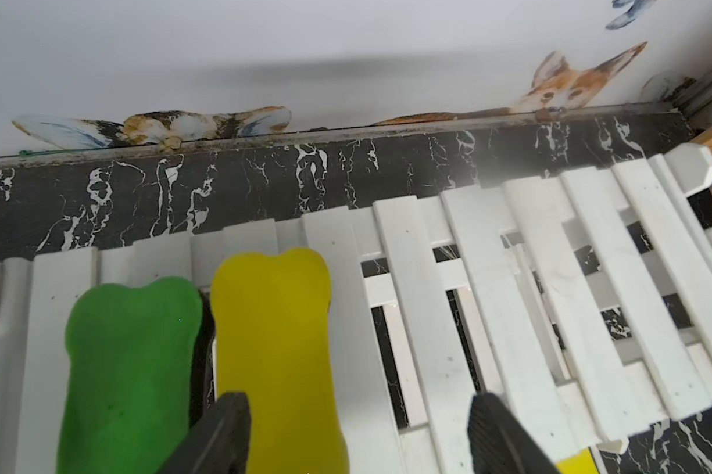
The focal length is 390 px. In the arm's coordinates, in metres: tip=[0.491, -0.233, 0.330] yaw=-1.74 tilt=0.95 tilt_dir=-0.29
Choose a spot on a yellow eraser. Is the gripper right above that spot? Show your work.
Yellow eraser: at (279, 383)
Spot straight below the gripper: (343, 411)
Offset right in the image ≈ -0.022 m
Offset up in the image ≈ 0.007 m
Image right, in the arm's axes = (cos(yaw), sin(yaw)) = (cos(-1.74), sin(-1.74)) = (-0.168, -0.986)
Image up, in the arm's axes = (-sin(yaw), cos(yaw)) = (0.986, -0.168)
Move = offset right × image right + offset up × image up = -0.022 × (-0.168, -0.986) + 0.007 × (0.986, -0.168) = (0.011, 0.021) m
Target = tip + move = (0.491, -0.233) + (0.011, 0.021) = (0.502, -0.212) m
Length of the move = √(0.011² + 0.021²) = 0.024 m
Lined up (within 0.02 m)? 0.024 ≥ 0.02, so no
